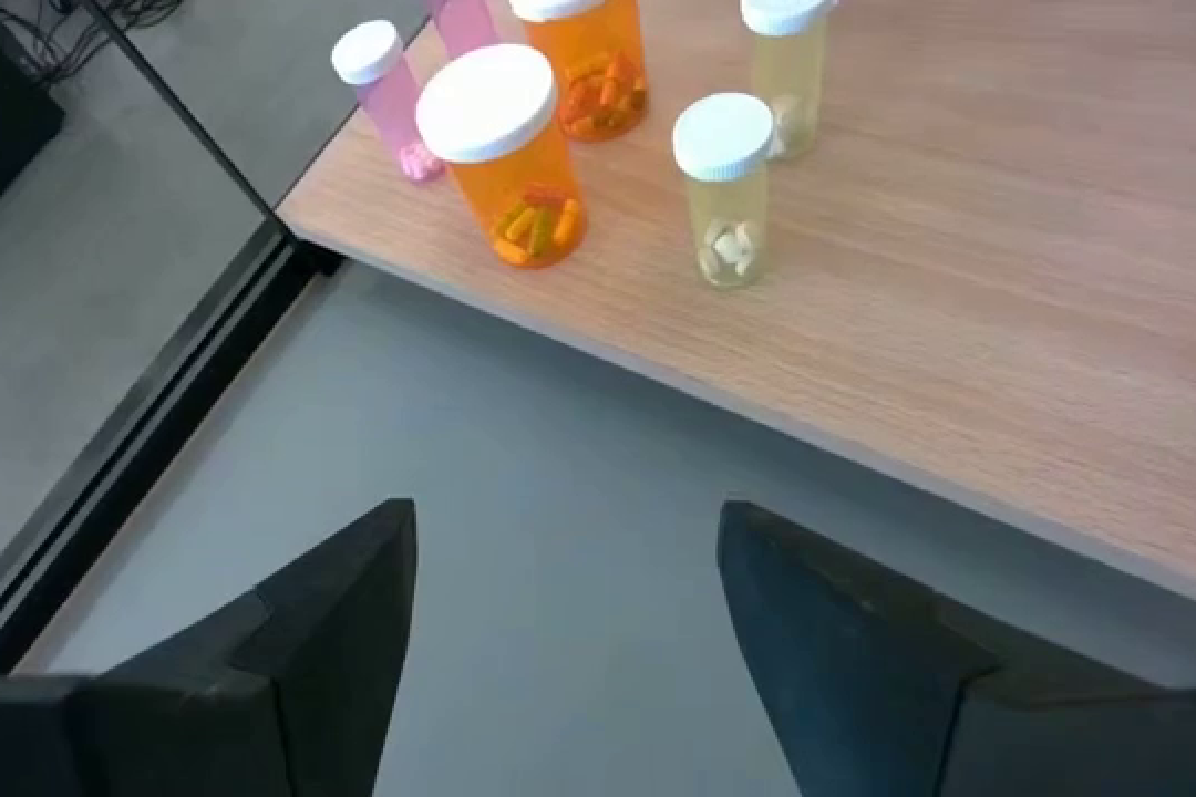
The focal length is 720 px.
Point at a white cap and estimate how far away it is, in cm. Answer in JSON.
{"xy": [486, 109], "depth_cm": 21.8}
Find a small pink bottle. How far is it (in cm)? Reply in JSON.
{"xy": [368, 56], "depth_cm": 25.8}
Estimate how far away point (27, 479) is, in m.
1.644
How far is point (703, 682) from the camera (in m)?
0.231
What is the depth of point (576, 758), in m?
0.232
